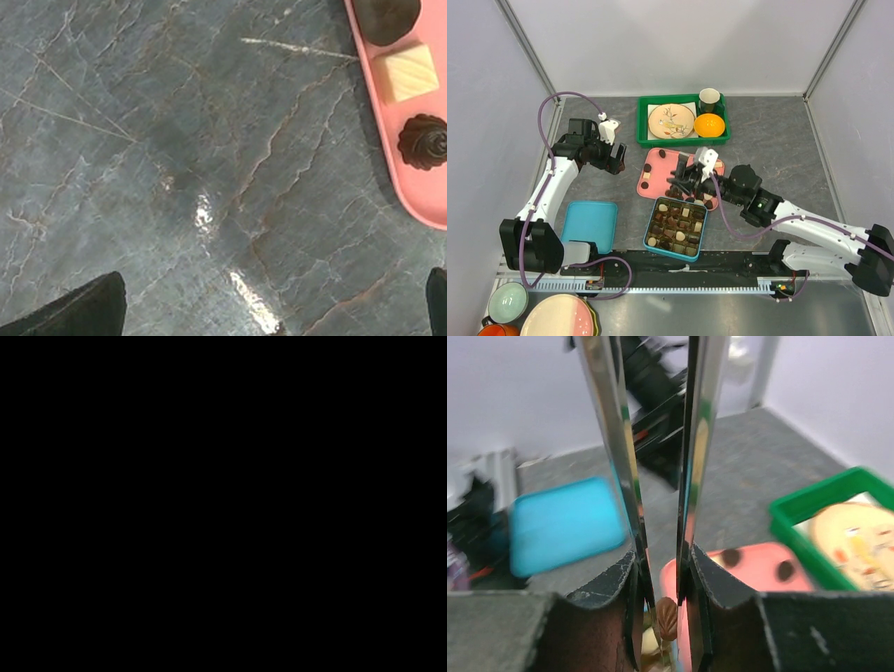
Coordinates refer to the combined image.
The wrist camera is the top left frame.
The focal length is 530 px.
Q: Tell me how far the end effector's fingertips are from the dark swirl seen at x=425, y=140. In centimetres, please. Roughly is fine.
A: 15 centimetres
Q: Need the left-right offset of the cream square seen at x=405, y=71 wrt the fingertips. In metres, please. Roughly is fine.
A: 0.06 metres to the right
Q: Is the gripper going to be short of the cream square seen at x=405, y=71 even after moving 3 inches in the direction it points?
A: yes
